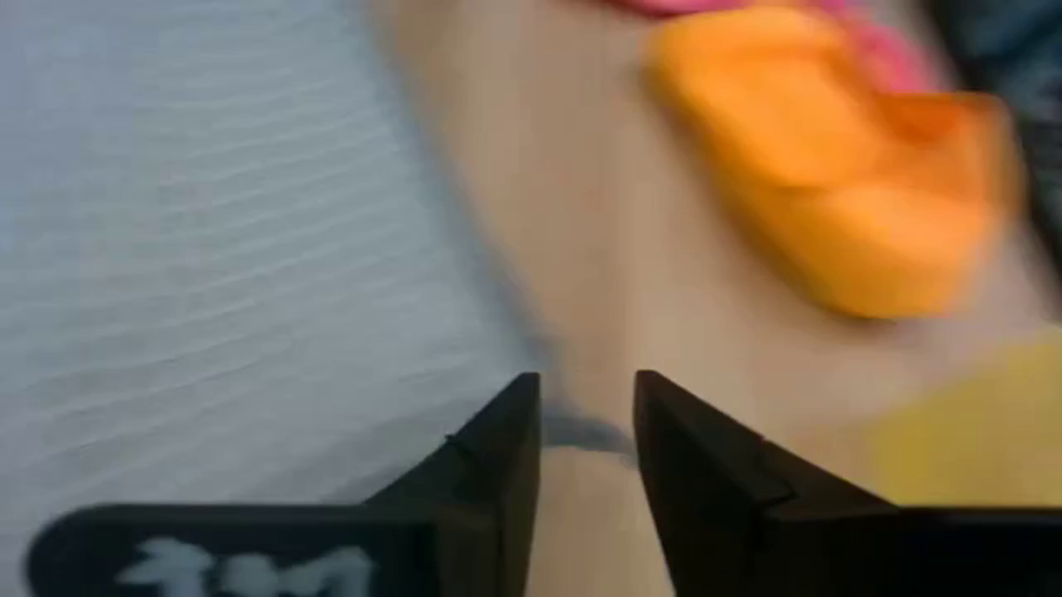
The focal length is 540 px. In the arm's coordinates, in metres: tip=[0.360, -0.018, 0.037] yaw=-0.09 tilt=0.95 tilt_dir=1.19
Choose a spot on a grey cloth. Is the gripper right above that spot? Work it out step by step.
Grey cloth: at (263, 330)
Spot straight below the gripper: (505, 451)
Offset right in the picture ≈ -0.066 m
Offset up in the picture ≈ 0.024 m
Picture right, in the arm's axes = (cos(yaw), sin(yaw)) = (cos(-0.09), sin(-0.09)) = (0.996, -0.090)
Picture up, in the arm's axes = (-sin(yaw), cos(yaw)) = (0.090, 0.996)
Move = offset right × picture right + offset up × picture up = -0.066 × (0.996, -0.090) + 0.024 × (0.090, 0.996) = (-0.064, 0.030) m
Target = tip + move = (0.360, -0.018) + (-0.064, 0.030) = (0.296, 0.012) m
Distance to move = √((-0.064)² + 0.030²) = 0.071 m
Lined up (within 0.02 m)? 0.071 ≥ 0.02, so no
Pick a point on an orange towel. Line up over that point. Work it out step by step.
Orange towel: at (868, 176)
Spot straight below the gripper: (505, 451)
Offset right in the picture ≈ 0.140 m
Offset up in the picture ≈ 0.117 m
Picture right, in the arm's axes = (cos(yaw), sin(yaw)) = (cos(-0.09), sin(-0.09)) = (0.996, -0.090)
Picture up, in the arm's axes = (-sin(yaw), cos(yaw)) = (0.090, 0.996)
Move = offset right × picture right + offset up × picture up = 0.140 × (0.996, -0.090) + 0.117 × (0.090, 0.996) = (0.150, 0.104) m
Target = tip + move = (0.360, -0.018) + (0.150, 0.104) = (0.510, 0.086) m
Distance to move = √(0.150² + 0.104²) = 0.183 m
Lined up already (within 0.02 m)? 0.183 ≥ 0.02, so no
